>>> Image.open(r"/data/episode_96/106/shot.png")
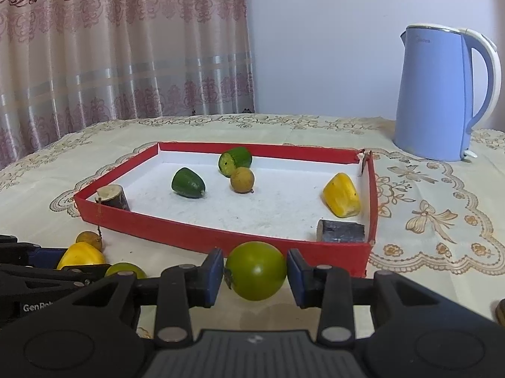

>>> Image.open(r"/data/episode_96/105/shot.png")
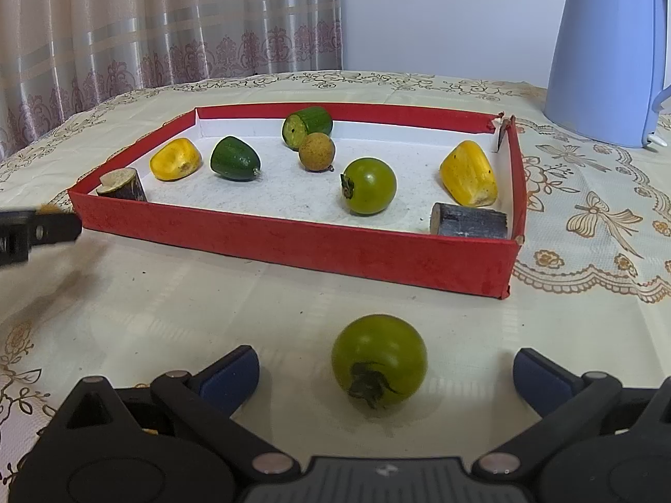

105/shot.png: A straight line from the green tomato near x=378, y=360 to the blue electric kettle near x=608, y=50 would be 424 millimetres long.
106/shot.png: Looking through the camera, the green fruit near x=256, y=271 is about 124 millimetres away.
